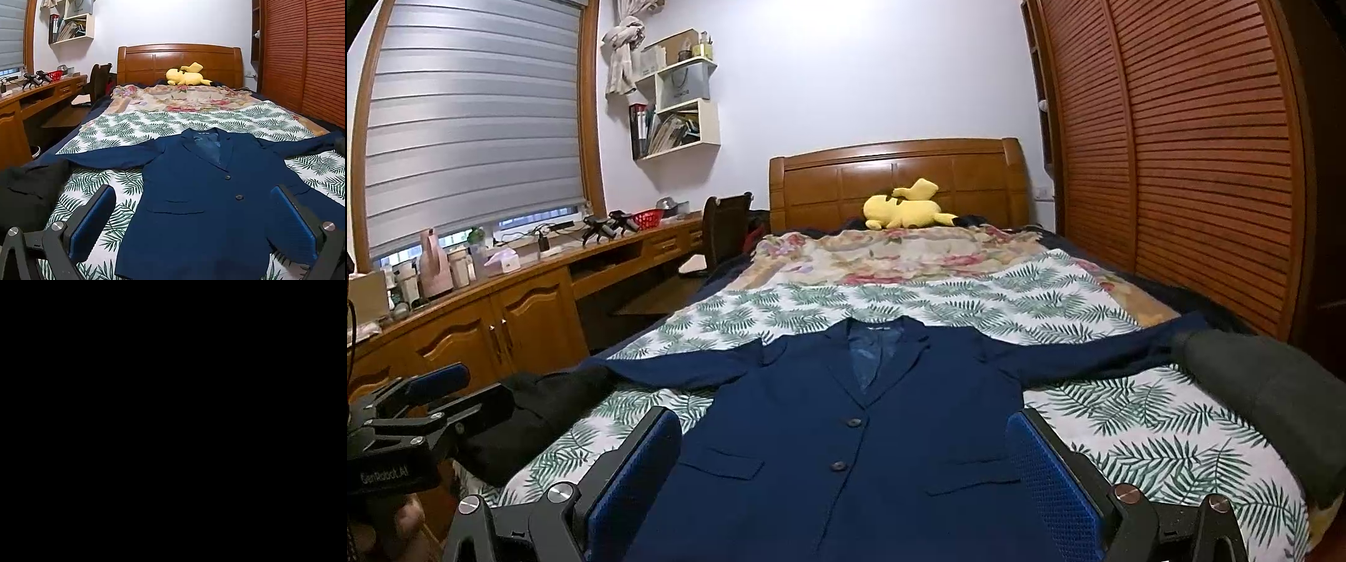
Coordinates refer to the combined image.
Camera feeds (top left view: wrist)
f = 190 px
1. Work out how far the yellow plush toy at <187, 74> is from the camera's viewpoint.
Approximately 68.6 inches.
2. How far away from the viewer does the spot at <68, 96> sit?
Somewhere near 60.7 inches.
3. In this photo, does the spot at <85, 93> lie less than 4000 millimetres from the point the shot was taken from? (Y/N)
Y
